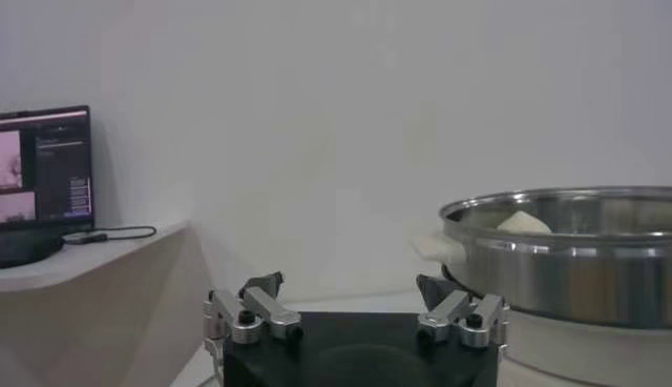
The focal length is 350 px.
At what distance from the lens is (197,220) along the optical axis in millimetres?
752

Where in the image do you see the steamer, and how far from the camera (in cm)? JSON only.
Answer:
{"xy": [567, 252], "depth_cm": 28.0}

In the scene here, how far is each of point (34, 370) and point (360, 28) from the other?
1.073 metres

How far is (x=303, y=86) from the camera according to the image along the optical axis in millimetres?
716

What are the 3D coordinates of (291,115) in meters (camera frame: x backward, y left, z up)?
(-0.722, 0.097, 0.166)

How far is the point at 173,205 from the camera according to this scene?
75.1cm

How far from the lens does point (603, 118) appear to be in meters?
0.679

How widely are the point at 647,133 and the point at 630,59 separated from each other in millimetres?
147

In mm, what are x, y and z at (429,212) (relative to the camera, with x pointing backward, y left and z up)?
(-721, -193, -38)

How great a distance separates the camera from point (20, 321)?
2.604 feet

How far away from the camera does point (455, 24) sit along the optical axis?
688 mm

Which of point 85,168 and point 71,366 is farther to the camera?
point 71,366

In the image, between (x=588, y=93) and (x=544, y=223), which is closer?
(x=544, y=223)

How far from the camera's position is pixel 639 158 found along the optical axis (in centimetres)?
68.0

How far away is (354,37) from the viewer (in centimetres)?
70.3

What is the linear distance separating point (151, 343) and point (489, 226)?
0.767 metres

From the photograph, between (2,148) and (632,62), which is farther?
(2,148)

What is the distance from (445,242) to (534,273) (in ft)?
0.331
